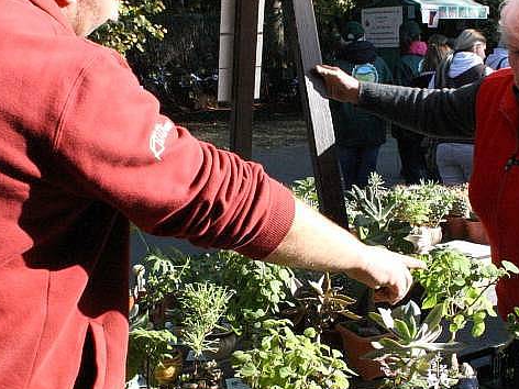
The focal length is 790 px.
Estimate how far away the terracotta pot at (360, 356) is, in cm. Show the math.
Endpoints: (348, 327), (363, 380)
Physical size ≈ 16.5 cm
Size in pixels = √((363 - 348)² + (380 - 327)²) = 55 px
Distance from the camera = focal length · physical size / size in pixels = 790 · 16.5 / 55 = 237.0 cm
